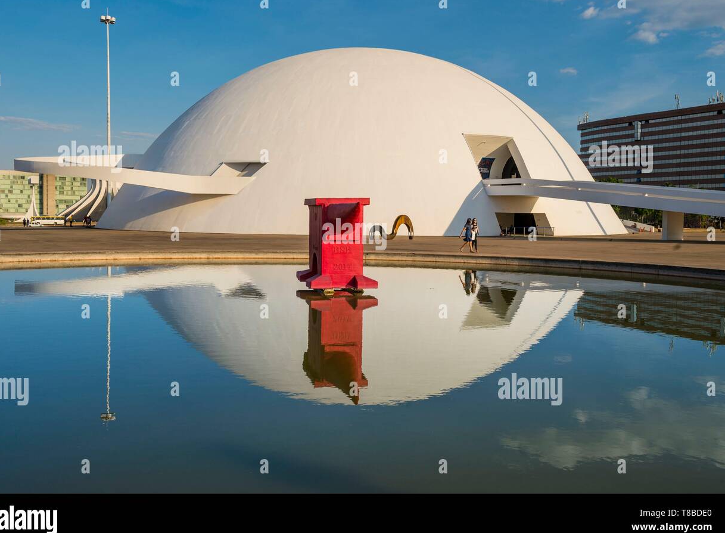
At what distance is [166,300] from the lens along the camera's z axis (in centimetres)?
1161

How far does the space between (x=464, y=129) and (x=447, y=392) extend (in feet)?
110

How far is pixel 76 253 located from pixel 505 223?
91.7ft

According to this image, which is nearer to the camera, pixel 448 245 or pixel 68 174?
pixel 448 245

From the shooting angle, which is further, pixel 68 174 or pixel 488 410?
pixel 68 174

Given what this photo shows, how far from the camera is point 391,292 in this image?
13513 millimetres

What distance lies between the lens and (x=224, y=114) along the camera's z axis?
3993 centimetres

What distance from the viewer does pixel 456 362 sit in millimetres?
7338

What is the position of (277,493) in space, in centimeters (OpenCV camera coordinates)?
(-53, 142, 396)

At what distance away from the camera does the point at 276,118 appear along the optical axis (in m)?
37.9

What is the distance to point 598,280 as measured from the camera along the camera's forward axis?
16.0 m

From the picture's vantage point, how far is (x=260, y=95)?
130 feet

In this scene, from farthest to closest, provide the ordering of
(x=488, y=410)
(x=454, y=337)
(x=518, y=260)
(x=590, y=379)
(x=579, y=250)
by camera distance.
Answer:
(x=579, y=250) > (x=518, y=260) > (x=454, y=337) > (x=590, y=379) > (x=488, y=410)

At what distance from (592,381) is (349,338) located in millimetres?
3303

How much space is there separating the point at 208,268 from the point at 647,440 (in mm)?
14730

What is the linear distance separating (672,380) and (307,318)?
216 inches

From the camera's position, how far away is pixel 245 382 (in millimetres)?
6364

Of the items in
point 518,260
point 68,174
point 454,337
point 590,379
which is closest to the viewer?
point 590,379

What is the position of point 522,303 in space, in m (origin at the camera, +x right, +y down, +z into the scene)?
(3.03, 0.69, 12.02)

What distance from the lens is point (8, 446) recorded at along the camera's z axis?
4.61 metres

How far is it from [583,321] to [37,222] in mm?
58601

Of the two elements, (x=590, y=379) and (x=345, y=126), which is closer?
(x=590, y=379)

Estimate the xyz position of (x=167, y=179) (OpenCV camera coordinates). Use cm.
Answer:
(-1116, -495, 3599)
